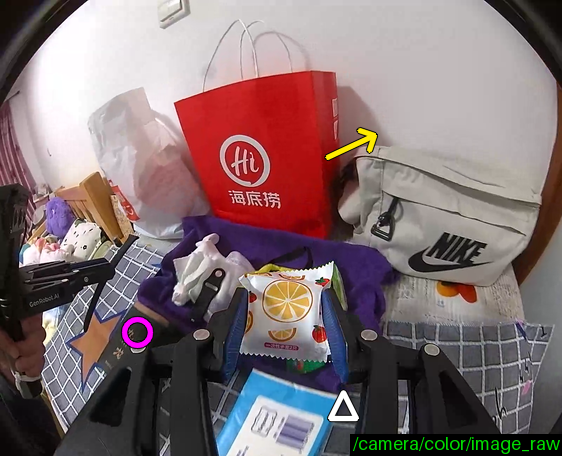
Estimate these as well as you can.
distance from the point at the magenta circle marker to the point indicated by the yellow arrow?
It comes to 46.4 centimetres.

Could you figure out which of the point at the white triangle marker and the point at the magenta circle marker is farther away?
That's the point at the magenta circle marker.

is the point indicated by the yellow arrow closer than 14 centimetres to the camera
Nope

